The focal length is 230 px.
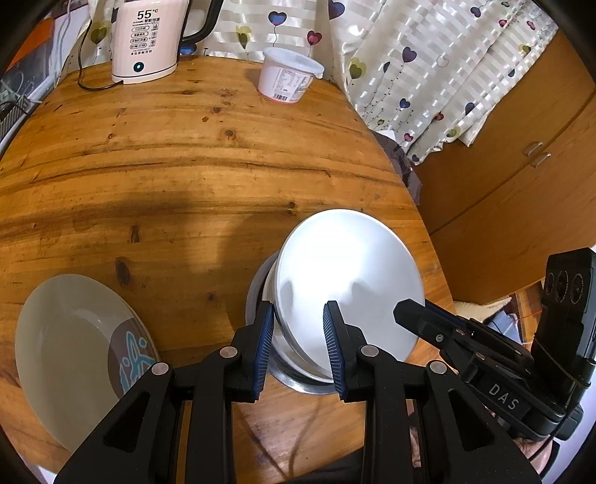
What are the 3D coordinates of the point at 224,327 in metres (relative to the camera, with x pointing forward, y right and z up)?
(0.180, -0.061, -0.066)

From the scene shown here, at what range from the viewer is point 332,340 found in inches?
3.56

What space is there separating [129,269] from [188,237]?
6.5cm

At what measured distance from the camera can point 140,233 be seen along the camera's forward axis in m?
0.180

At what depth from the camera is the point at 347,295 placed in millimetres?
171

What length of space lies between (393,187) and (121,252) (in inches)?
16.32

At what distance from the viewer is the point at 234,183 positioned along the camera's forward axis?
0.807ft

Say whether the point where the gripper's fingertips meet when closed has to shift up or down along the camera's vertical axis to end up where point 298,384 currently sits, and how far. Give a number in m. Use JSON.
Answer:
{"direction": "down", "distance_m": 0.061}

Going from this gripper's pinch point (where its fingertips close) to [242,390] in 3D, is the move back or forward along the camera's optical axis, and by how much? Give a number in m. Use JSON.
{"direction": "back", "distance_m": 0.066}

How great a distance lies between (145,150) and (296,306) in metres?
0.251

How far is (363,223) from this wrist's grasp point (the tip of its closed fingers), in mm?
79

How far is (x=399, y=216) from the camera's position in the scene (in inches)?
13.56

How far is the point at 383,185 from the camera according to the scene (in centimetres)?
36.6

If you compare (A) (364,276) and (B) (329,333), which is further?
(A) (364,276)

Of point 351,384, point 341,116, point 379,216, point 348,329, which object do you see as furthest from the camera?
point 341,116

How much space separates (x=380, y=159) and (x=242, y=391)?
44.9 centimetres

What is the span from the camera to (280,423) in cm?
15.8

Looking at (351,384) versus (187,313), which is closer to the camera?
(351,384)

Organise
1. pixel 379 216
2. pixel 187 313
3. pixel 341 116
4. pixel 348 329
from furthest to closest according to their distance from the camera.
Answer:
pixel 341 116 > pixel 379 216 > pixel 187 313 > pixel 348 329

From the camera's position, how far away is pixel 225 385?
0.063 m

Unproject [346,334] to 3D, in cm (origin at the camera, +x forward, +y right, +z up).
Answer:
(8.9, 2.1, -3.5)

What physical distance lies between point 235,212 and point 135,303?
13.4 cm

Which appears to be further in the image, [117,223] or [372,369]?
[117,223]

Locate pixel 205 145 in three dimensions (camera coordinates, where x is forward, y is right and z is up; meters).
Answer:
(0.253, -0.116, 0.132)

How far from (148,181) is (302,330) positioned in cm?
21.7

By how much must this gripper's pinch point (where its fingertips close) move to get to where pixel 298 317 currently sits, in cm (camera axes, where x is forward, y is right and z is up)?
(1.4, 0.2, -0.9)

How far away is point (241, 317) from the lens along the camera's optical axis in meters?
0.189
